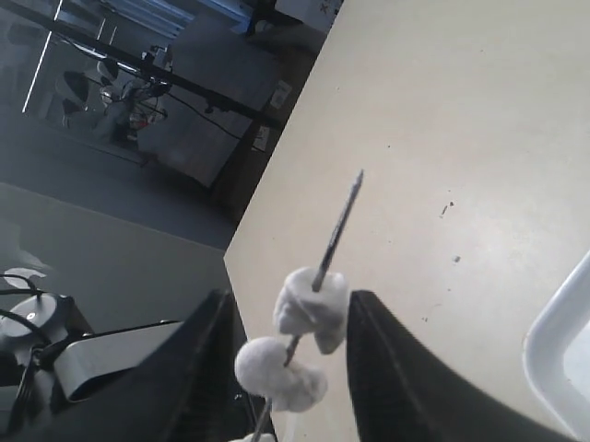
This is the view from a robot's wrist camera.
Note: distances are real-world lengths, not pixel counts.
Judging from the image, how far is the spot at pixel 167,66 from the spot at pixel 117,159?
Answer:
57.7 cm.
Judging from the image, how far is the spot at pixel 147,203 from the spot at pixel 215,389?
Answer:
180.3 cm.
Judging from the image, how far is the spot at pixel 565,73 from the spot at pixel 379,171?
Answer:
21.2 cm.
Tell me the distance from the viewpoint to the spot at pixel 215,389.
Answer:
9.5 cm.
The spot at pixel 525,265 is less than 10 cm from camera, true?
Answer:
Nope.
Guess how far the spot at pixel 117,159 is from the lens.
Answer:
222.4 cm.
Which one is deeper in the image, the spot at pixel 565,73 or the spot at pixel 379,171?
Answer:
The spot at pixel 379,171.
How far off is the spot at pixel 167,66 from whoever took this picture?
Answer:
191.7 cm.
